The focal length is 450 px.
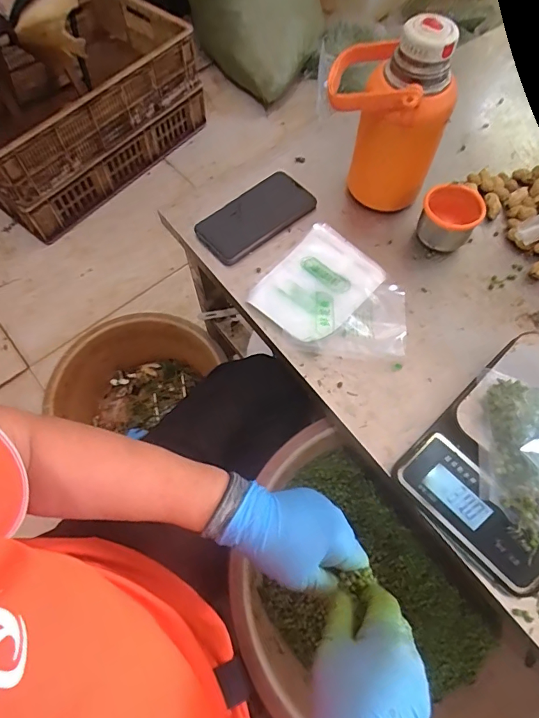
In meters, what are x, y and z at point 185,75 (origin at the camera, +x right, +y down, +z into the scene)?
(-0.231, -0.781, 1.233)

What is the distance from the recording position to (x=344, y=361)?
49.6cm

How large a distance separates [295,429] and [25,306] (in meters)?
0.877

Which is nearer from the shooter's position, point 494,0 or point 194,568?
point 194,568

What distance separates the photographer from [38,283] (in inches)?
44.29

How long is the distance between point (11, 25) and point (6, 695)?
3.760ft

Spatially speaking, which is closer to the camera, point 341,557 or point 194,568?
point 341,557

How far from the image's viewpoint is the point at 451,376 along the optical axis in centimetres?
49.2

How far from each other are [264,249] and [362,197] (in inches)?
5.96

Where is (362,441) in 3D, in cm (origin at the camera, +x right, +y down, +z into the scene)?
(9.5, 8.4, 46.1)

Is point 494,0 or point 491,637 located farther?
point 494,0

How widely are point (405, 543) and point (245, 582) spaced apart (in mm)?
212

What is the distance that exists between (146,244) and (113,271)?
0.111 m

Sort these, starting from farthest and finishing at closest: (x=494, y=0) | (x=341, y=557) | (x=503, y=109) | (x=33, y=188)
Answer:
(x=494, y=0)
(x=33, y=188)
(x=503, y=109)
(x=341, y=557)

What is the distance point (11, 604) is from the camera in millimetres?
196

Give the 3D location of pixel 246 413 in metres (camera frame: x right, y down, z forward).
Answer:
(-0.028, 0.066, 0.542)

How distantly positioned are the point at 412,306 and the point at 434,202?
13.4cm

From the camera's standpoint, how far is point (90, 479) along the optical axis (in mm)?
347

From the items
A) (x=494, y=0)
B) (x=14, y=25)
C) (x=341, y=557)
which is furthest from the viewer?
(x=494, y=0)

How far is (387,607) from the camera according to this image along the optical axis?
341mm

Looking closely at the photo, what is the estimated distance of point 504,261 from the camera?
22.41 inches

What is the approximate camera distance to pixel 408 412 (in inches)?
18.70

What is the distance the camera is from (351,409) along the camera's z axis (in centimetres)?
47.5
